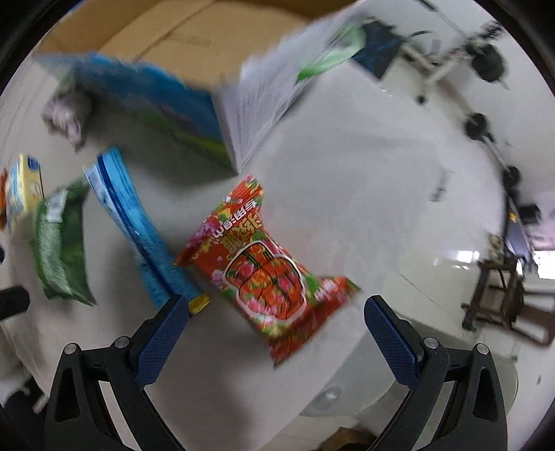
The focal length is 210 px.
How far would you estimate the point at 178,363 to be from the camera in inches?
8.77

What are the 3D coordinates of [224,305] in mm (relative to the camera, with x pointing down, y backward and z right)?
(83, -234, -58)

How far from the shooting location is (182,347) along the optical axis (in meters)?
0.224

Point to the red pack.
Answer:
(267, 274)

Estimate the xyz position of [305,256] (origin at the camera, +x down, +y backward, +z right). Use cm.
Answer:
(2.6, -24.8, 3.5)

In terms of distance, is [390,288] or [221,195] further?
[390,288]

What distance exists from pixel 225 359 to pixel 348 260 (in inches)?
7.88

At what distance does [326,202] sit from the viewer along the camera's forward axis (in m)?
0.252

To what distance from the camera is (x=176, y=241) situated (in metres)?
0.227

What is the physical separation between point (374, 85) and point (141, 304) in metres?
0.479

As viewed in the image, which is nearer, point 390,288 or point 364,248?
point 364,248

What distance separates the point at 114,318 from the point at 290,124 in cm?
34.6

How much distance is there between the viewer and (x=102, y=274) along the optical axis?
0.695 ft

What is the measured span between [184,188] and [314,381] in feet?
1.016

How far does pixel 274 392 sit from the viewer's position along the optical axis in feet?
0.800

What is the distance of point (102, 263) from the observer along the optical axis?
0.212 metres

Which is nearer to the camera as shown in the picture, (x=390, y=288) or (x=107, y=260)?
(x=107, y=260)

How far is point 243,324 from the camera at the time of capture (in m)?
0.237
